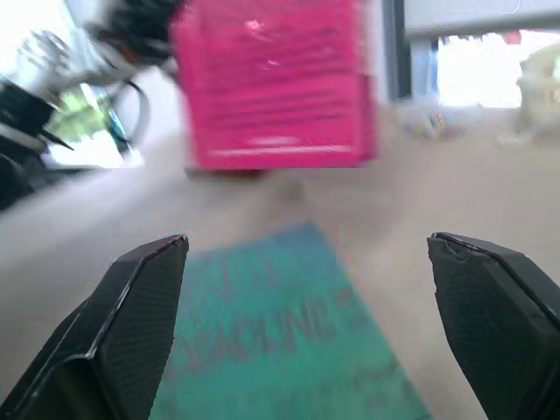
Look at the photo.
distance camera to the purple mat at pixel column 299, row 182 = not visible
pixel of the teal-blue book = column 280, row 350
small pale clutter visible = yes
